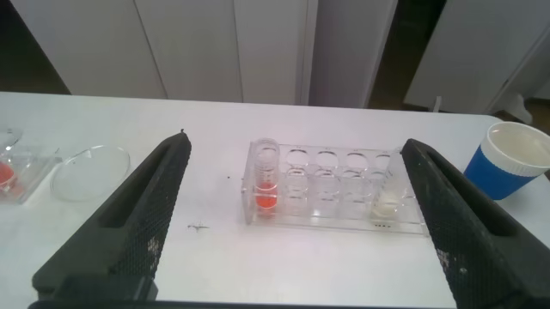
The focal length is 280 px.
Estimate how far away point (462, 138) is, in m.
0.46
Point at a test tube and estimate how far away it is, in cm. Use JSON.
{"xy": [266, 154], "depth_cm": 33.8}
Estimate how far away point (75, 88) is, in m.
1.27
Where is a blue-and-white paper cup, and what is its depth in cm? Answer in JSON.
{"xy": [510, 160], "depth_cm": 31.6}
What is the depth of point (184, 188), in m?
0.40
